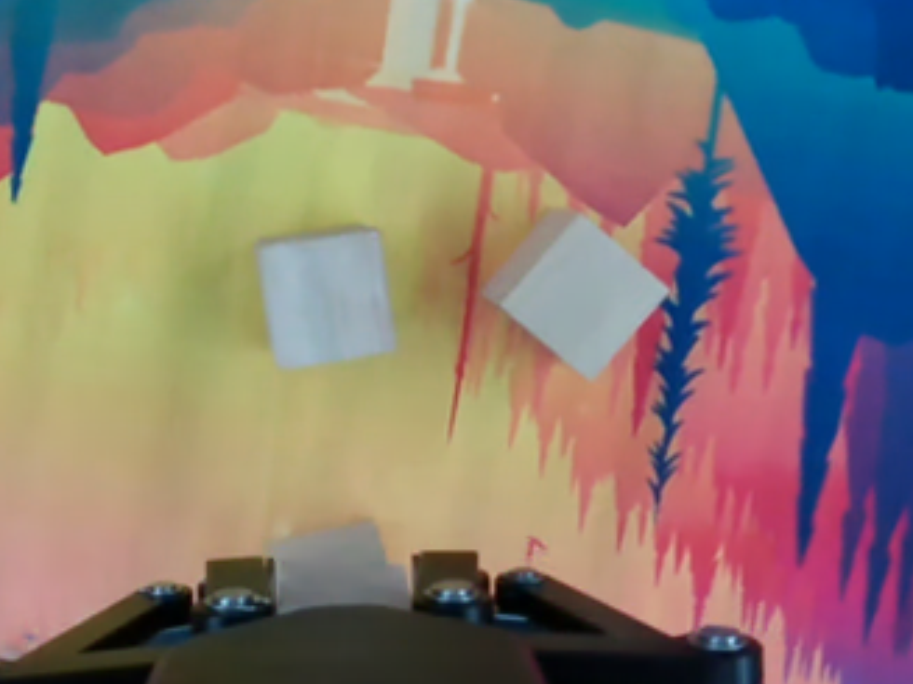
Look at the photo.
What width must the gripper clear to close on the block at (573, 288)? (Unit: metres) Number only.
0.035
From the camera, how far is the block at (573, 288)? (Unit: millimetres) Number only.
306
